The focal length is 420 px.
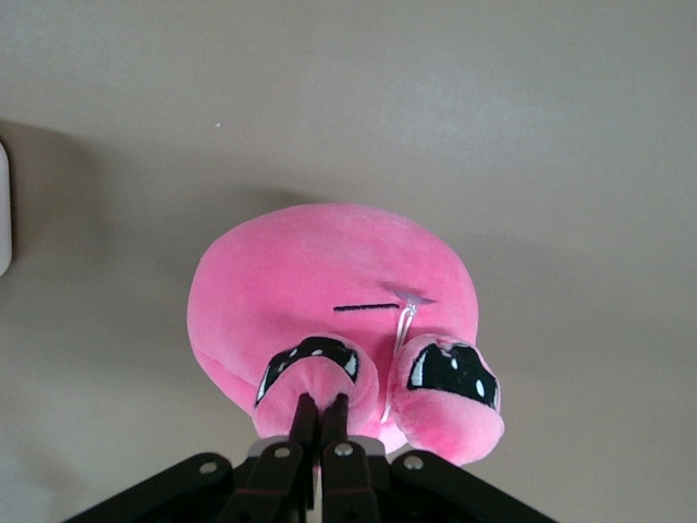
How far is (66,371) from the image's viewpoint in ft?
1.863

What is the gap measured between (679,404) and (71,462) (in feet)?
2.789

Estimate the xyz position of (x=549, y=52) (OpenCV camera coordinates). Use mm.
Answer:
(210, -222, 441)

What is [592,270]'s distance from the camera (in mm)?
504

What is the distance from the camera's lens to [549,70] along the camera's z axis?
0.446m

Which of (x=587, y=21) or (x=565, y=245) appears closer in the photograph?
(x=587, y=21)

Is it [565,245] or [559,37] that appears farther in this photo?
[565,245]

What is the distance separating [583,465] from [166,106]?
71.0cm

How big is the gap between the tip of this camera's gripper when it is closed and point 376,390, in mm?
24

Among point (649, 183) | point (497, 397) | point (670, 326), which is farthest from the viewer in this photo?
point (670, 326)

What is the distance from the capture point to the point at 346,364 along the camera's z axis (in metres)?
0.167

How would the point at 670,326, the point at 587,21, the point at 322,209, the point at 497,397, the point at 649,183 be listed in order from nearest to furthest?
the point at 497,397
the point at 322,209
the point at 587,21
the point at 649,183
the point at 670,326

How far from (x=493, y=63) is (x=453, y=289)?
1.109ft

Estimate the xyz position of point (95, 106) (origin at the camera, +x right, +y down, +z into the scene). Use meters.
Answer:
(-0.290, -0.178, 0.472)

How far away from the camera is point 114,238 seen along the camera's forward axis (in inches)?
20.24

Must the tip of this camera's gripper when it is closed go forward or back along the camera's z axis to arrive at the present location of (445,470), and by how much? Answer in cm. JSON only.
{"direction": "back", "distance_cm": 5.8}

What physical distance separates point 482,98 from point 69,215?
50.4 cm

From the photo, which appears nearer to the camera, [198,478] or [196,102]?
[198,478]

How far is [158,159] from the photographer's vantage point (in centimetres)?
48.7

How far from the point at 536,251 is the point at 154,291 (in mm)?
474

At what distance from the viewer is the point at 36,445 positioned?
1.982 ft

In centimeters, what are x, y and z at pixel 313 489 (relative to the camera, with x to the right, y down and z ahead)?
(-1.2, 7.0, 13.0)

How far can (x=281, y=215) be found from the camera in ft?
0.853

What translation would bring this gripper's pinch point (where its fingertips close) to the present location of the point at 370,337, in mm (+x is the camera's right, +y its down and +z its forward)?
(20, -24, 39)

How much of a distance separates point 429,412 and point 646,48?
479mm

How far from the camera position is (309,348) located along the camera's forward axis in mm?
172

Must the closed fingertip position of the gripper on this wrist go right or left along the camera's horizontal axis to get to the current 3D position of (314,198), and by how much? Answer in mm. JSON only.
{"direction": "left", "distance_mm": 32}
